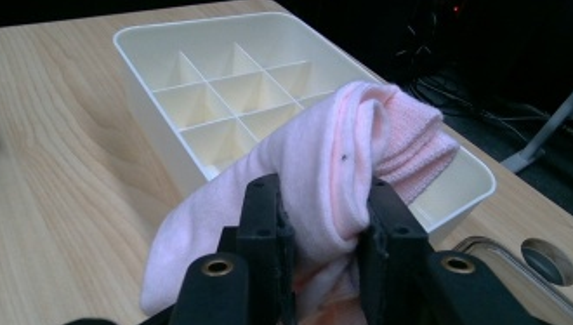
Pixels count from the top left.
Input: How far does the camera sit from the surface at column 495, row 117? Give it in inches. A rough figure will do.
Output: about 65 in
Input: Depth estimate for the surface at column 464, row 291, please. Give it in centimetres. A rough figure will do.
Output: about 6 cm
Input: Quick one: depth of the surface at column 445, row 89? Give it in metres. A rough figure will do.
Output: about 1.72 m
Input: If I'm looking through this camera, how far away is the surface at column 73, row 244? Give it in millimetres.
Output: about 264 mm
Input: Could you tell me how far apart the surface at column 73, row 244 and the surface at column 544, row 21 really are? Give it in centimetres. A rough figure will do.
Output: about 165 cm
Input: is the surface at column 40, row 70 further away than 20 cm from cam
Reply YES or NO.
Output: YES
